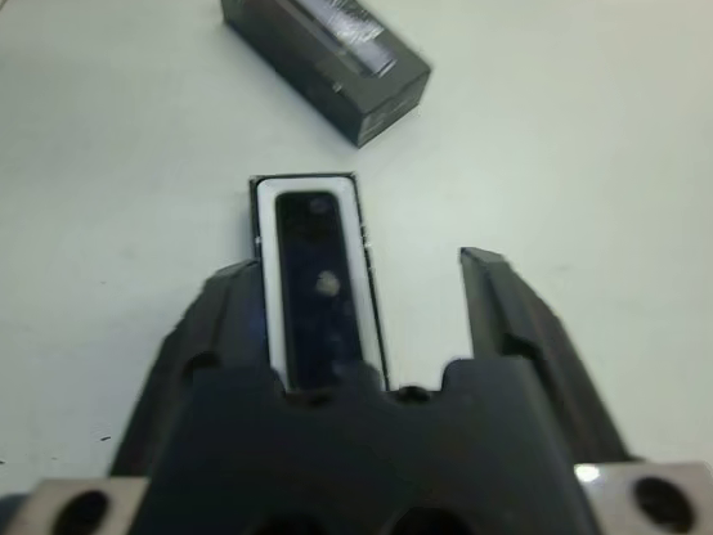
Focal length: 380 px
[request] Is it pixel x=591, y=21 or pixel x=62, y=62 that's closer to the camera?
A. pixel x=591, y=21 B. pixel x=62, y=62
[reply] B.
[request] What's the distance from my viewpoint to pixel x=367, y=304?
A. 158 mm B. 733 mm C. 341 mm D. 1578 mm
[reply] A.
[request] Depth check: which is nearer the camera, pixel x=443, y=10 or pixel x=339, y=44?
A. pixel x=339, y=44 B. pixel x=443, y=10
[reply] A.
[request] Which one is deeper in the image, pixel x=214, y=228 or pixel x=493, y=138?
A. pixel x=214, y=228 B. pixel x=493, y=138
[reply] B.
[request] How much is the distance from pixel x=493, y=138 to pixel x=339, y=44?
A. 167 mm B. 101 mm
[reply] B.
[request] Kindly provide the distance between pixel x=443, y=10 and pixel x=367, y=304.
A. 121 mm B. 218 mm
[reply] B.
